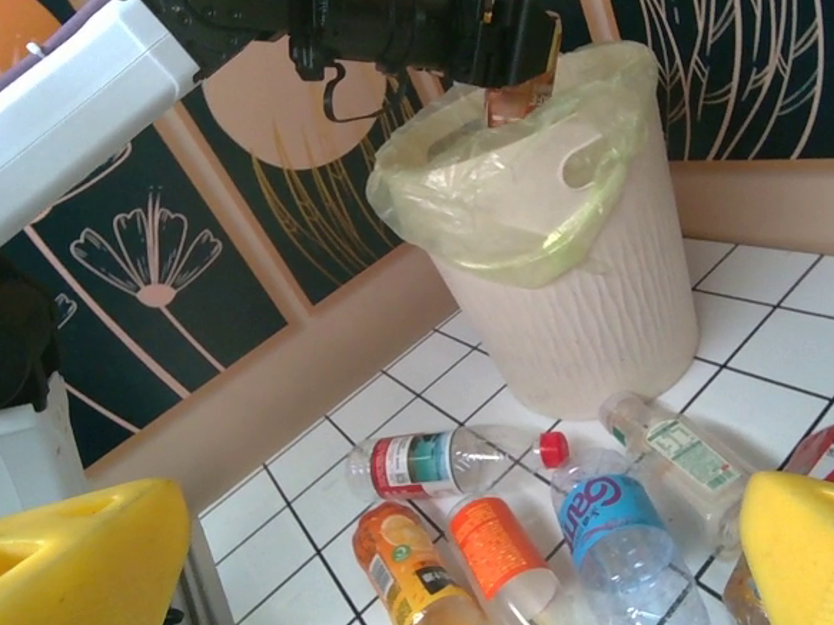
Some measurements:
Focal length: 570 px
(1) Does the claw lie to the left of the orange juice bottle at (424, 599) here? (yes/no)
Solution: No
(2) Quick check: is the orange label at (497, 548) on the right side of the gripper? (yes/no)
Solution: Yes
